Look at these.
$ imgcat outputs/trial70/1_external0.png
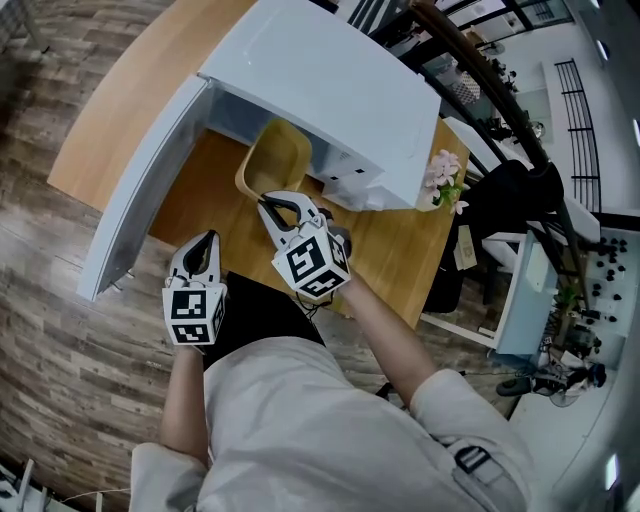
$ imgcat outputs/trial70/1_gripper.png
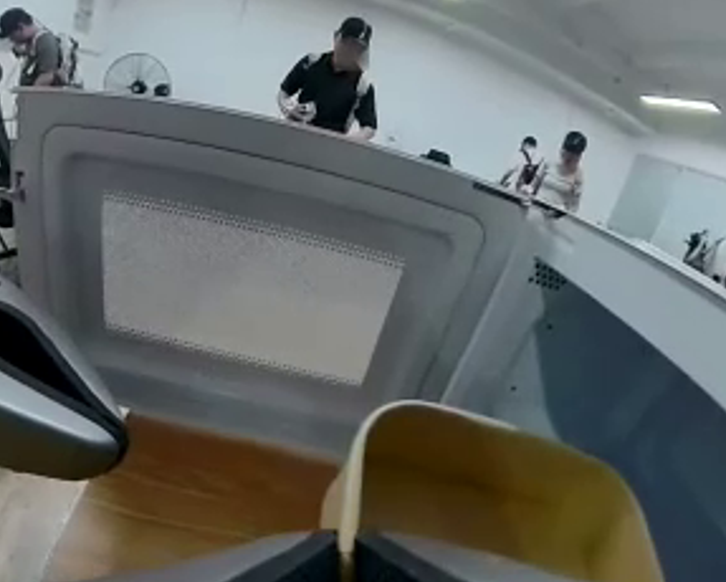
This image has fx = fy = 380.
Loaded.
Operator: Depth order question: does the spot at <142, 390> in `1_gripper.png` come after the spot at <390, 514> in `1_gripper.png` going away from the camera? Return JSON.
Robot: {"answer": true}
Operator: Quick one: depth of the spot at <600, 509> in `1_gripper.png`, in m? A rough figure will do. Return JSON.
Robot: {"answer_m": 0.15}
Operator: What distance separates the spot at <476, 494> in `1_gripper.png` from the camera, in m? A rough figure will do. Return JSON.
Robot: {"answer_m": 0.15}
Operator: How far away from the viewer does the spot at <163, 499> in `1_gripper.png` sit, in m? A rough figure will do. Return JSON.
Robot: {"answer_m": 0.24}
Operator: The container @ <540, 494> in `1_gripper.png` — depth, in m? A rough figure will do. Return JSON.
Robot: {"answer_m": 0.16}
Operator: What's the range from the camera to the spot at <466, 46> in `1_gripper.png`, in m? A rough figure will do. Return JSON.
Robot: {"answer_m": 4.51}
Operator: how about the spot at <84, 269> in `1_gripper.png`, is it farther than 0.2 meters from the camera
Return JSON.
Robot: {"answer": true}
